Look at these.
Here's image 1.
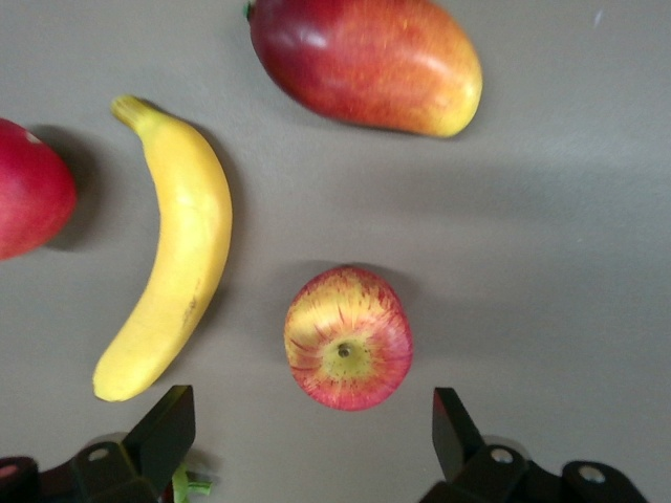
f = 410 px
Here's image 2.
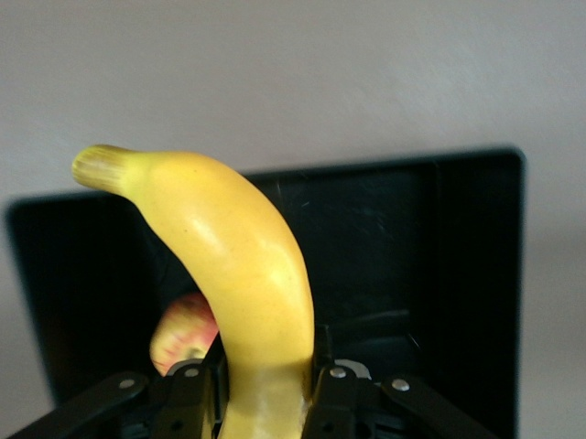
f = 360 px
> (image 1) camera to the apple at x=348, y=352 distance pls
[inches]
8.1 inches
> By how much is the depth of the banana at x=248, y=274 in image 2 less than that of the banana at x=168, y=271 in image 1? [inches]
4.4 inches
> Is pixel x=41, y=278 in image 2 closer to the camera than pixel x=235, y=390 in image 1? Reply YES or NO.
YES
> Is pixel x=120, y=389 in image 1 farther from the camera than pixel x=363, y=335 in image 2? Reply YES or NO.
NO
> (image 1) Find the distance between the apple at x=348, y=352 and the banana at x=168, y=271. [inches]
4.3 inches
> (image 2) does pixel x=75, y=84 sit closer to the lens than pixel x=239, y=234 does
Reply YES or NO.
NO
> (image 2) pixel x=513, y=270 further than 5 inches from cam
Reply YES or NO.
YES
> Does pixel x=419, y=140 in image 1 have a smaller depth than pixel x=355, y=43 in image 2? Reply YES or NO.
YES
